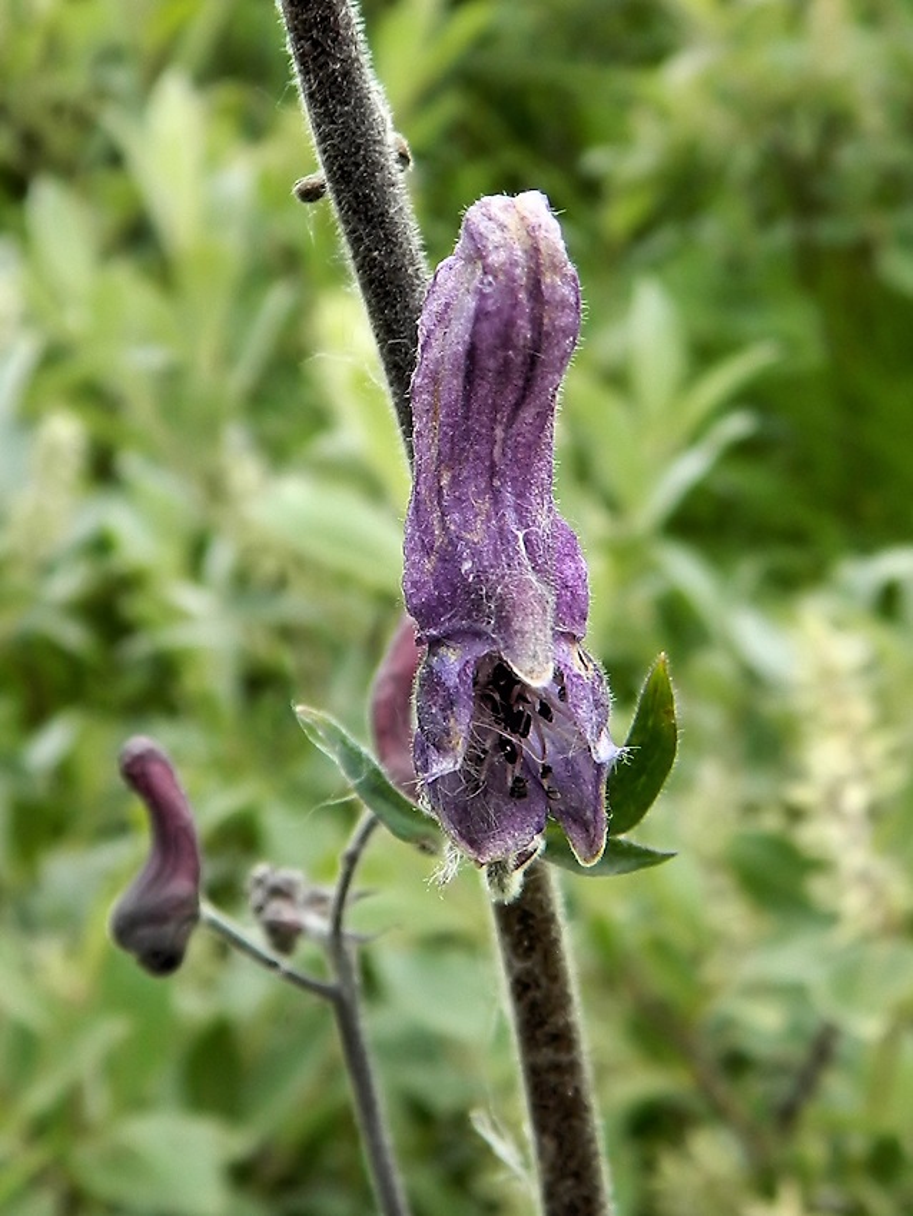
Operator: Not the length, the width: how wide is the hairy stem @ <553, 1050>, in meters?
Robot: 0.002 metres
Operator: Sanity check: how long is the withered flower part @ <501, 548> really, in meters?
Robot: 0.022 metres
